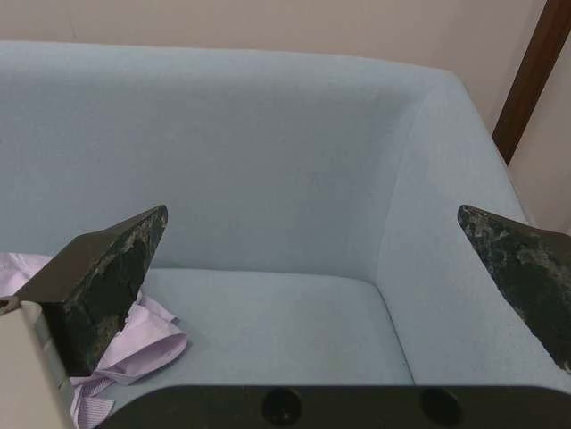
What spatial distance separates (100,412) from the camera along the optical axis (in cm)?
37.4

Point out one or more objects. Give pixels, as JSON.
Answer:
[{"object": "shirt", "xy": [135, 344]}]
